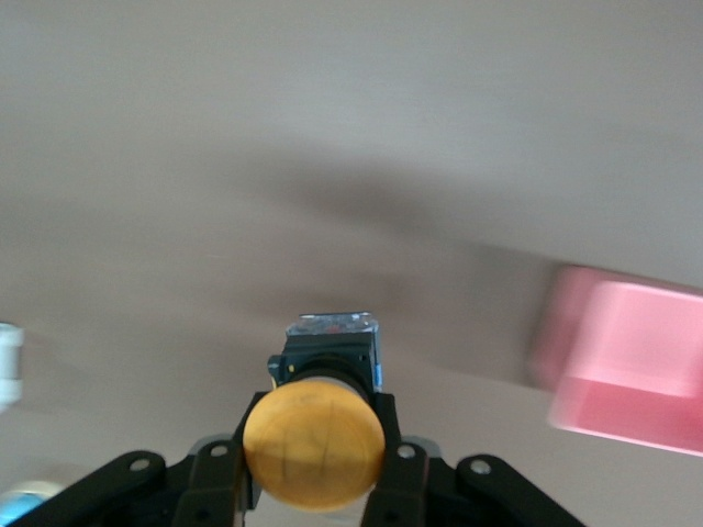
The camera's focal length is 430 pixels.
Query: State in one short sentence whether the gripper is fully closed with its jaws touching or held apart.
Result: The gripper's jaws are held apart, with a round object between them.
Query: What is the depth value of the spot at pixel (298, 92)? Answer in a sentence.
Result: The depth is 31.1 centimeters.
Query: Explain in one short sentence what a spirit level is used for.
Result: A spirit level is used to check whether a surface is perfectly horizontal or vertical.
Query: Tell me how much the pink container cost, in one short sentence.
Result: I can't tell what the pink container cost from a photo.
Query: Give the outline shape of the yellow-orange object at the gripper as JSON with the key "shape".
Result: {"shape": "round"}
Query: In this picture, how far from the camera is the yellow cap seen at (315, 441)? Answer in a sentence.
Result: The yellow cap seen at (315, 441) sits about 11.3 centimeters away.
Query: Please report the distance between the lens and the spot at pixel (657, 165). Answer in a sentence.
Result: I'd estimate 31.3 centimeters.
Query: Measured from the camera, is the spot at pixel (506, 480) farther than the pink bin seen at (626, 374)? (Y/N)
Result: N
